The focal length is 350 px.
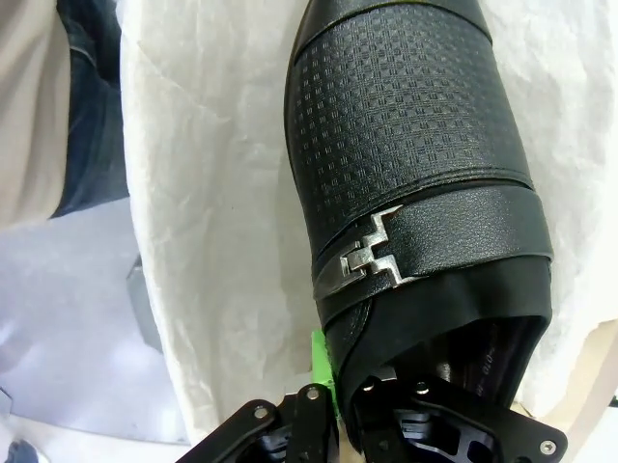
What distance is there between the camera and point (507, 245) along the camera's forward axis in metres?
0.087

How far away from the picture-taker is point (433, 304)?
0.292 ft

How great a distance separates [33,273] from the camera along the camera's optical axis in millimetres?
1102

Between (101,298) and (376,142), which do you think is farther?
(101,298)

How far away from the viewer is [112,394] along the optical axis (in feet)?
4.407

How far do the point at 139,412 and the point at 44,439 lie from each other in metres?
0.916

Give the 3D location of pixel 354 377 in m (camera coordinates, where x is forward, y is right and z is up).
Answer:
(0.098, 0.012, -0.038)

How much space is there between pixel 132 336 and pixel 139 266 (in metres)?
0.655

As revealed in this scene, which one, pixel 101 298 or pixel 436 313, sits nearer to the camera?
pixel 436 313

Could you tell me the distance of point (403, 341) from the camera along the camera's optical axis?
0.091 metres

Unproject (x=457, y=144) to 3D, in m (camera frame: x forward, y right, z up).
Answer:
(0.096, 0.043, 0.032)

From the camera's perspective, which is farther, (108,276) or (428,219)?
(108,276)

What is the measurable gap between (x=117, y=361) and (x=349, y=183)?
1.529 m

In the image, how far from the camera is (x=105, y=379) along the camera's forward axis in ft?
4.299

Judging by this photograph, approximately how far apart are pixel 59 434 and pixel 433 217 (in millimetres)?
2292

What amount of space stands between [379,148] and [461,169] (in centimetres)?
2.5

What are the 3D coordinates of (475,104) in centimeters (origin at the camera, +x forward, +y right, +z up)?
(9.8, 5.2, 4.7)

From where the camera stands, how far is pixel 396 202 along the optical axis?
9.8 centimetres

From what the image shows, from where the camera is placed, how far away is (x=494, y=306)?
0.085m

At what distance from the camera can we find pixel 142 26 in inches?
4.12

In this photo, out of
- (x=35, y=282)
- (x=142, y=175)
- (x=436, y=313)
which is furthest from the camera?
(x=35, y=282)

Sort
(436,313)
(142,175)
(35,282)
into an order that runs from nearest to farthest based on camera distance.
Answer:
1. (436,313)
2. (142,175)
3. (35,282)

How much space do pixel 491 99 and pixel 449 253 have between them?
59 millimetres
